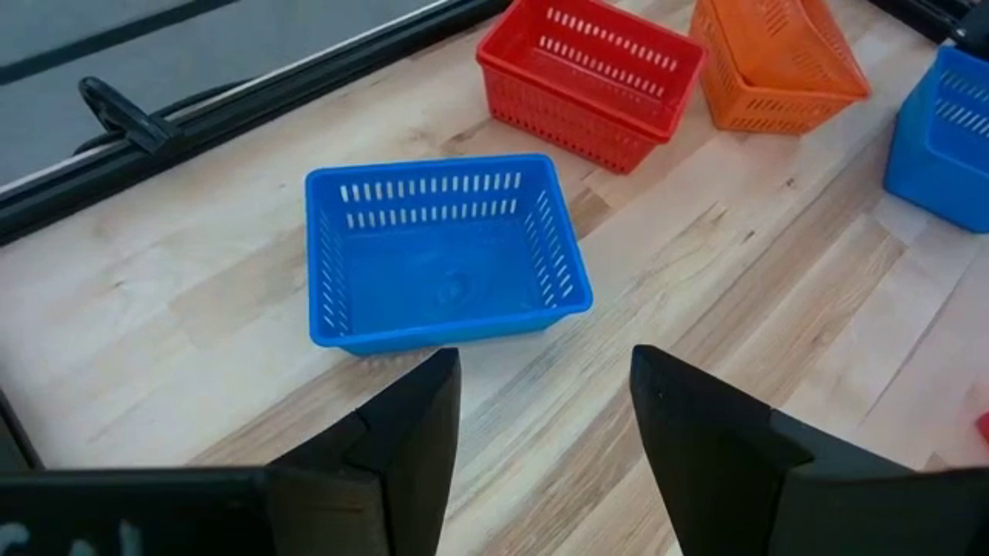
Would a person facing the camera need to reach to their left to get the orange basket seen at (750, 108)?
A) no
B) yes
B) yes
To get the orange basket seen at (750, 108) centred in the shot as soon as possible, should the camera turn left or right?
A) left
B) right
B) right
